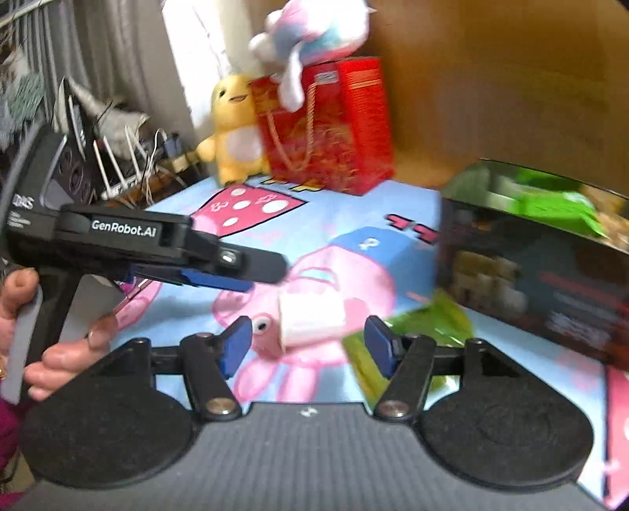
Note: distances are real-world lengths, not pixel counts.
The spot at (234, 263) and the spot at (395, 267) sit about 0.161 metres from each other.
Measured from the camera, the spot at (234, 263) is 0.142 metres away.
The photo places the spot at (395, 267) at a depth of 0.254 metres.
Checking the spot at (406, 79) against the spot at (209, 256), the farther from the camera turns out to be the spot at (406, 79).
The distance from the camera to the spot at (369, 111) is 0.365 metres.
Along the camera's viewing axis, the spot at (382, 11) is 0.302 metres out.
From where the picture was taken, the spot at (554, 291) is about 0.129 metres away.
